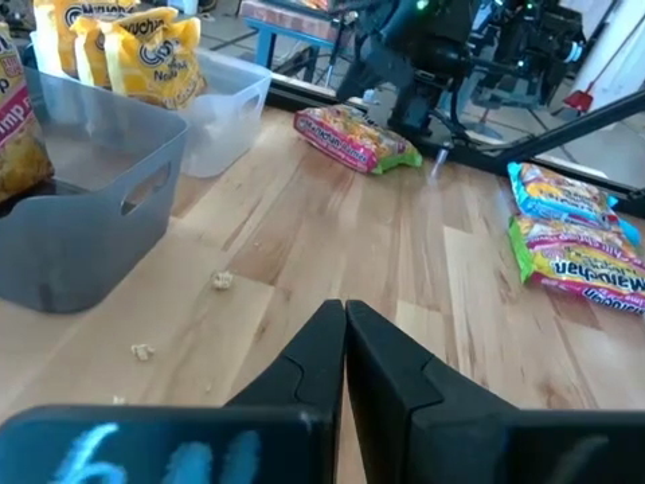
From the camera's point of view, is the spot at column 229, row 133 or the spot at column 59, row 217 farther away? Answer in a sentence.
I think the spot at column 229, row 133.
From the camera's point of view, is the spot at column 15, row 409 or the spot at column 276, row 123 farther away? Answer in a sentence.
I think the spot at column 276, row 123.
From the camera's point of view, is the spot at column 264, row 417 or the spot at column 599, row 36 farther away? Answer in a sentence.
I think the spot at column 599, row 36.
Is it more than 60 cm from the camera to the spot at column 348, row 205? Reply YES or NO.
NO
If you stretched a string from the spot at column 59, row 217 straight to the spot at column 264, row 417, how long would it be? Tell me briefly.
Around 20.4 cm.
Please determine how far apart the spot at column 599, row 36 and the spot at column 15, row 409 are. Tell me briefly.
Around 630.5 cm.
